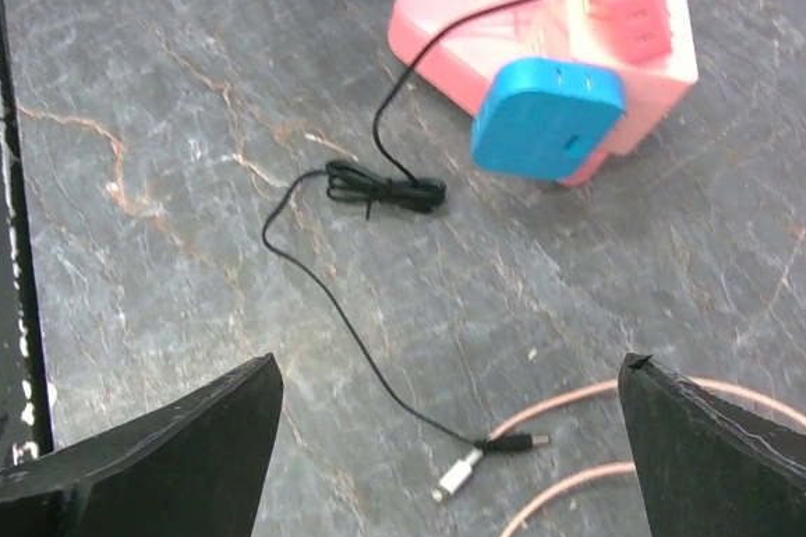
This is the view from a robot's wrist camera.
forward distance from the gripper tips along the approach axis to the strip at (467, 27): 0.22 metres.
